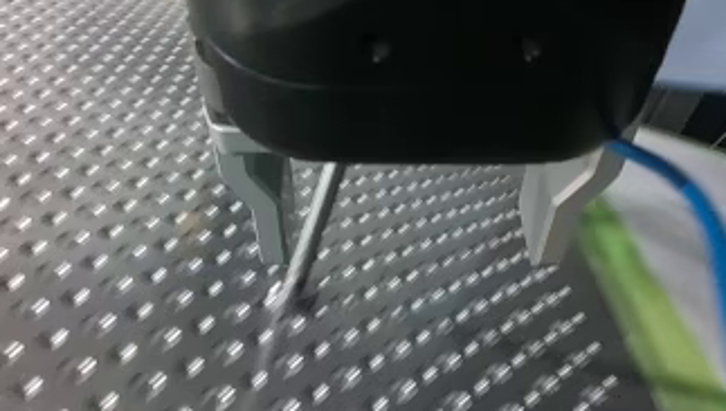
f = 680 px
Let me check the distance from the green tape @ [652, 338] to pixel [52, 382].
roughly 25.2 cm
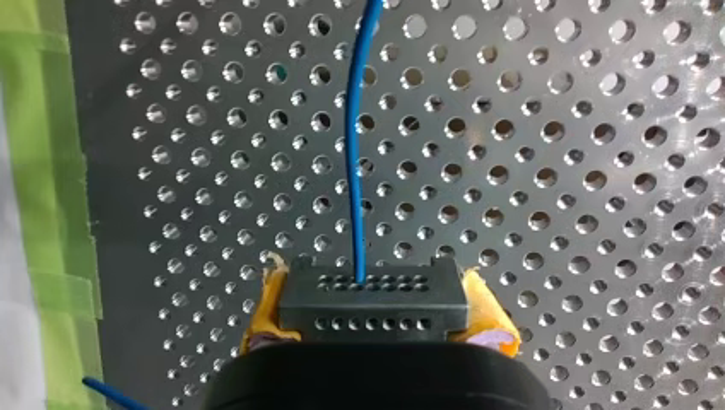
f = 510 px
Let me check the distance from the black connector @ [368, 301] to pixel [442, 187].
roughly 12.4 cm
